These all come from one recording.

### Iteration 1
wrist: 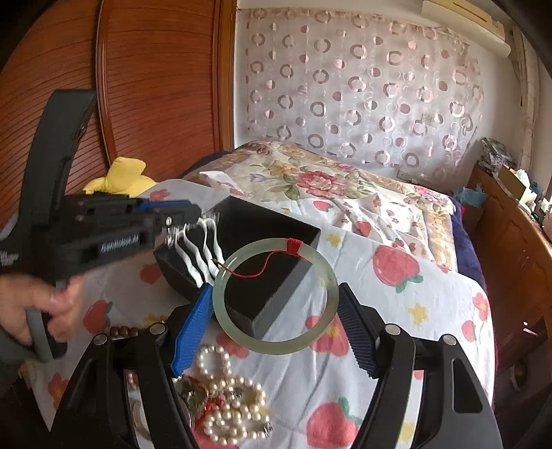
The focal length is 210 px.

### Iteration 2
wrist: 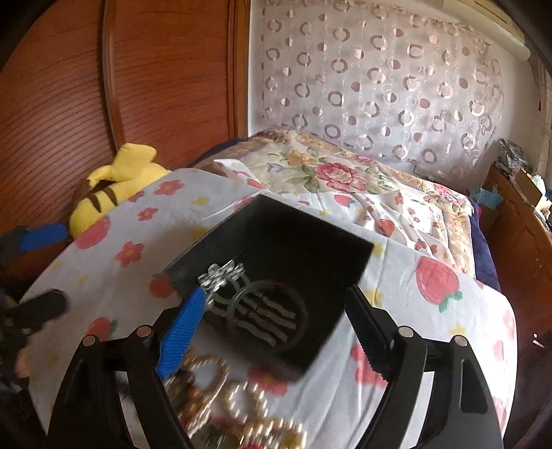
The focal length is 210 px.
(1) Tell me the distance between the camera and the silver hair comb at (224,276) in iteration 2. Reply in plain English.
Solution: Maybe 198 mm.
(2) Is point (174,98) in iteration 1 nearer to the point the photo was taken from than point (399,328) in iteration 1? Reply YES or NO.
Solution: NO
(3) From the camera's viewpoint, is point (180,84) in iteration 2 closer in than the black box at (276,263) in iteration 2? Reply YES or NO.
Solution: NO
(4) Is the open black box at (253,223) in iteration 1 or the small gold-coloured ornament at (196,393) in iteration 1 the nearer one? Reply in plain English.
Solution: Closer: the small gold-coloured ornament
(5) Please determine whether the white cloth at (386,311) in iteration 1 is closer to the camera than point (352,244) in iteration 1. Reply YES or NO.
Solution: YES
